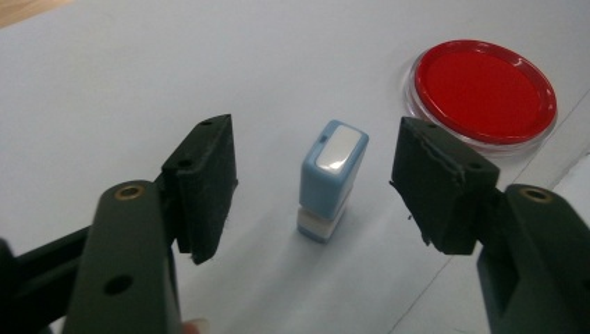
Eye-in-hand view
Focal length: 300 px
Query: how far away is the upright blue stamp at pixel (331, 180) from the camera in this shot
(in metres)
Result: 0.092 m
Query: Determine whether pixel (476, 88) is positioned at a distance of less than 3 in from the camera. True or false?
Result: False
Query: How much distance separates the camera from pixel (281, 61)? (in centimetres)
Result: 19.0 cm
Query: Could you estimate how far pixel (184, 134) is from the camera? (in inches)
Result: 6.4 in
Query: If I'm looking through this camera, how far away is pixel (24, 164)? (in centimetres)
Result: 15.0 cm
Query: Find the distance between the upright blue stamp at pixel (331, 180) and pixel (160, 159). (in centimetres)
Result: 10.1 cm
